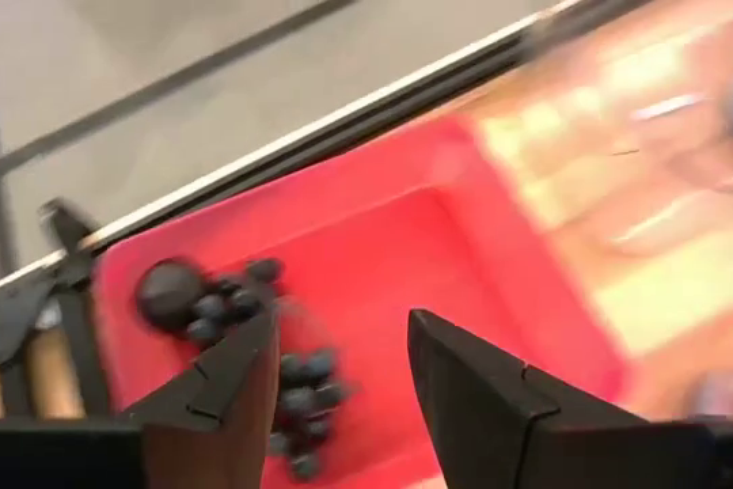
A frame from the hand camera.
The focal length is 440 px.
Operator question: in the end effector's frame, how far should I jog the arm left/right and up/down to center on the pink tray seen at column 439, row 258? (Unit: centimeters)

Right: 8.3 cm, down: 5.9 cm

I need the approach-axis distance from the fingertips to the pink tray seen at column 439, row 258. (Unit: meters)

0.196 m

